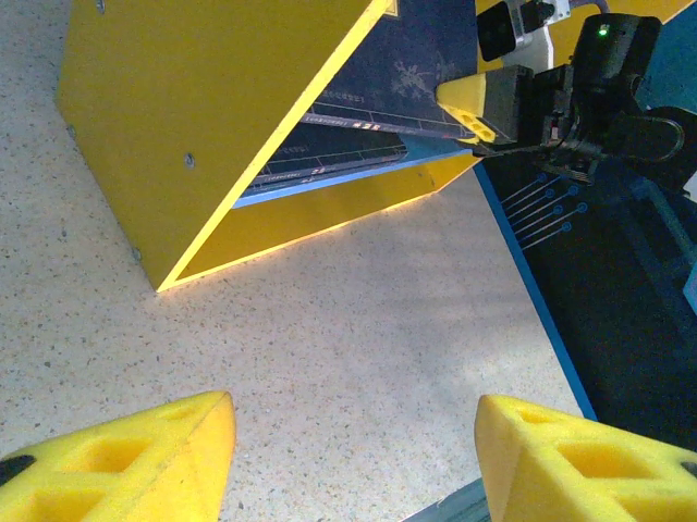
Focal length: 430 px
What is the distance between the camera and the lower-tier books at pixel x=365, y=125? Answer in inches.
The camera is 11.6 in from the lower-tier books at pixel x=365, y=125.

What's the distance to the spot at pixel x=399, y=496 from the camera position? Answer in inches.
Depth: 16.3 in.

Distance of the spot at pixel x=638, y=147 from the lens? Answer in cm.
It's roughly 34.6 cm from the lens.

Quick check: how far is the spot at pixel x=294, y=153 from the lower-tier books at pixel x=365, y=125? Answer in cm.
Looks like 5.3 cm.

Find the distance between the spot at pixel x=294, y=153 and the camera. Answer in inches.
11.6 in.

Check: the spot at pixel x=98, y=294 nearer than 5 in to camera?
no

